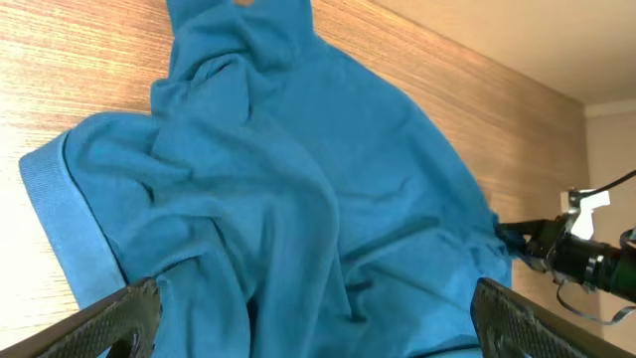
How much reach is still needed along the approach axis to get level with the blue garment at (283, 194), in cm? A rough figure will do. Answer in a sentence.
Along the tool axis, the blue garment at (283, 194) sits beyond the tool tip by 20 cm.

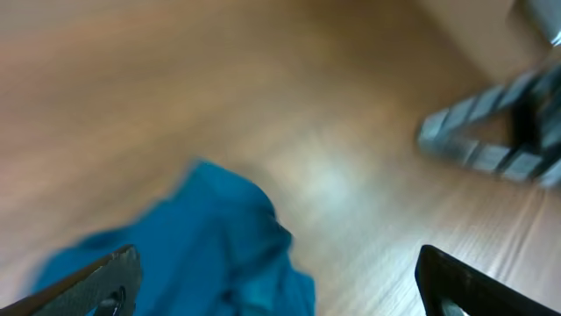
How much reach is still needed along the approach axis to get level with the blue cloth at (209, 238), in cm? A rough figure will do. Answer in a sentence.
Along the tool axis, the blue cloth at (209, 238) sits beyond the tool tip by 17 cm.

